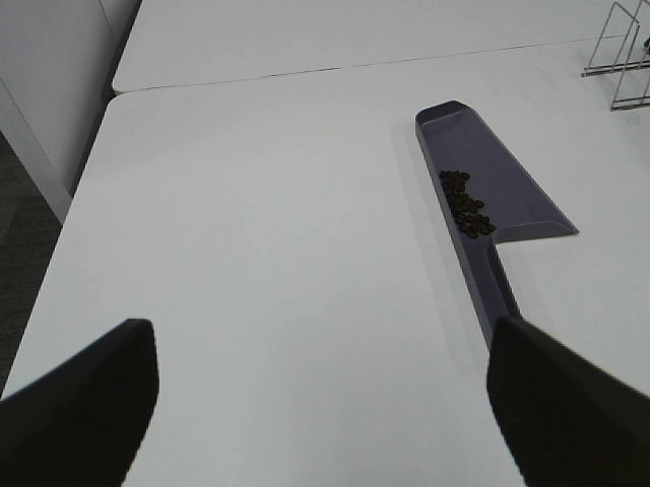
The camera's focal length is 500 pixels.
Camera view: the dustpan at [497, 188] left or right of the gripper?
right
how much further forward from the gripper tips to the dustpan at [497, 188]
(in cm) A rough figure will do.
39
